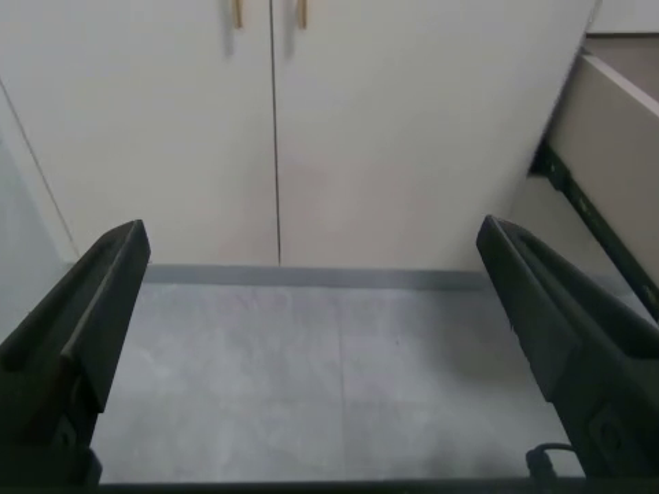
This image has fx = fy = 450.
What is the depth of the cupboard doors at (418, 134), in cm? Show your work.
Actual size ≈ 41.2 cm
Opposite edges: (276, 134), (540, 134)
Apparent size = 540 − 276 = 264 px
Depth = focal length × actual size ÷ apparent size = 450 × 41.2 ÷ 264 = 70.2 cm
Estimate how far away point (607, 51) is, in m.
0.608
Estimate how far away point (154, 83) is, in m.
0.659
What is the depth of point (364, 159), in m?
0.738
